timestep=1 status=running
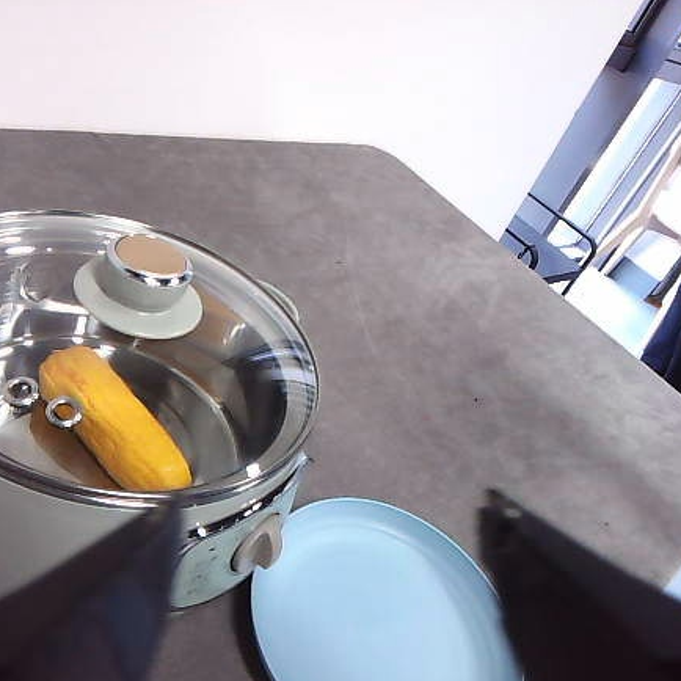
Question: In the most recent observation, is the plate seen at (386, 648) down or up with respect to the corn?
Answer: down

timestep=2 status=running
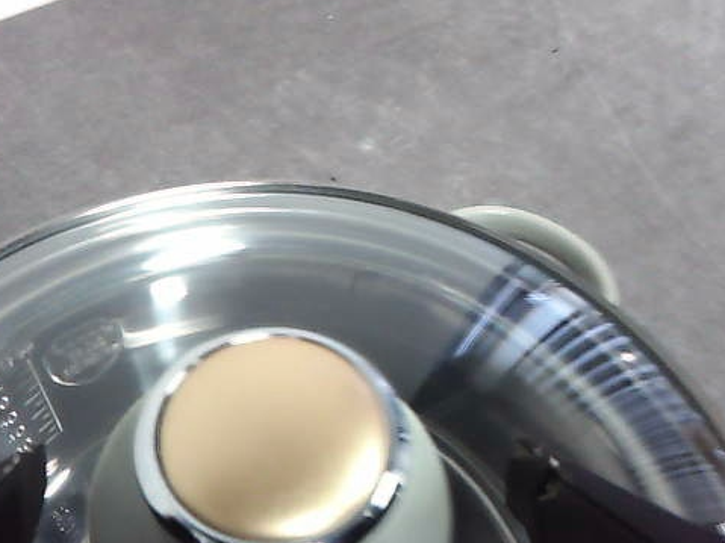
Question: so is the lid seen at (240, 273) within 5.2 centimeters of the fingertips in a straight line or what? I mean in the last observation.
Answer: no

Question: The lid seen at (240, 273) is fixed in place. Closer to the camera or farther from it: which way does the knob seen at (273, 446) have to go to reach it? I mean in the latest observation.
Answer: farther

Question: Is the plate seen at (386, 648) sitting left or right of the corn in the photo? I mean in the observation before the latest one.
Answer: right

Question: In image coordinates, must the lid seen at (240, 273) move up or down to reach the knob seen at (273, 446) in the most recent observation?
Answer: down

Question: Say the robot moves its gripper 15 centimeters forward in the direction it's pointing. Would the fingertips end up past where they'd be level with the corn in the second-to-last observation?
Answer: no

